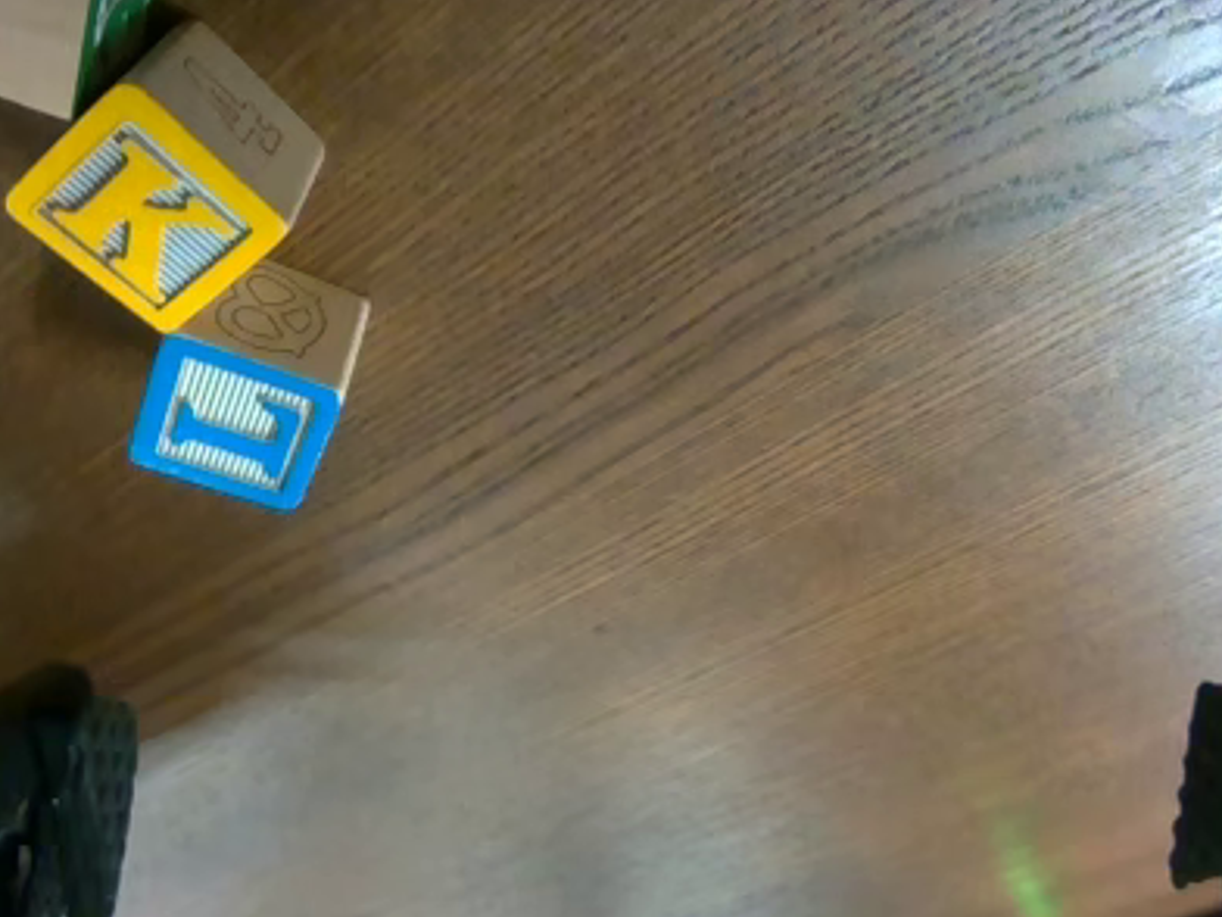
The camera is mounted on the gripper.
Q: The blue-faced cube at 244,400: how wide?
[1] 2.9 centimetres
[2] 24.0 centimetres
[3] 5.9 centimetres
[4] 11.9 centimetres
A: 1
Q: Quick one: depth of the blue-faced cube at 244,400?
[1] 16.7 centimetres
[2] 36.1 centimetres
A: 1
